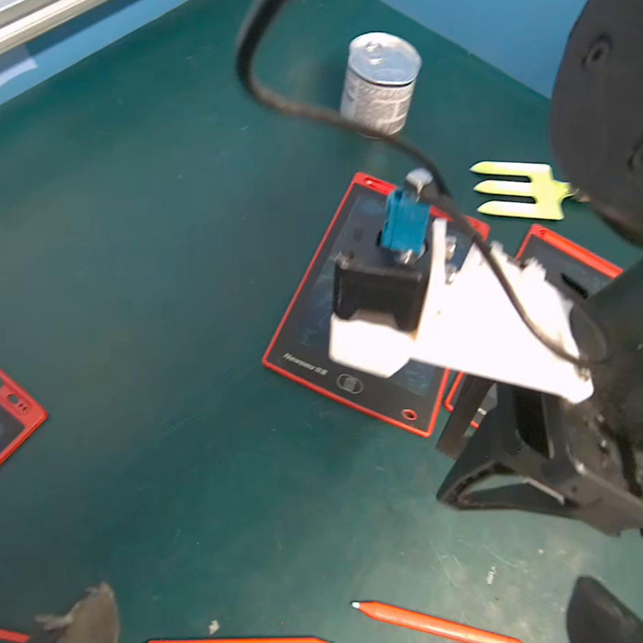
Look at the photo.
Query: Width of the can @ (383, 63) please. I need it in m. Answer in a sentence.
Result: The span of the can @ (383, 63) from edge to edge is 0.068 m.
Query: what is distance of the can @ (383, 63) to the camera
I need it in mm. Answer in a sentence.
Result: In camera coordinates, the can @ (383, 63) has a depth of 451 mm.
